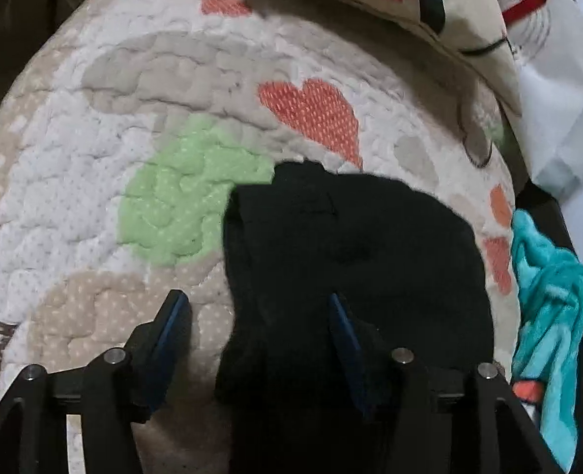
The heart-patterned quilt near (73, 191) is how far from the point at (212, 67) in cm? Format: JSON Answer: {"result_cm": 12.2}
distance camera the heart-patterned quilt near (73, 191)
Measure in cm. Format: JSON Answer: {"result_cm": 11.4}
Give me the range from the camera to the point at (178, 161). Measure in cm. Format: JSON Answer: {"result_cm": 14.7}
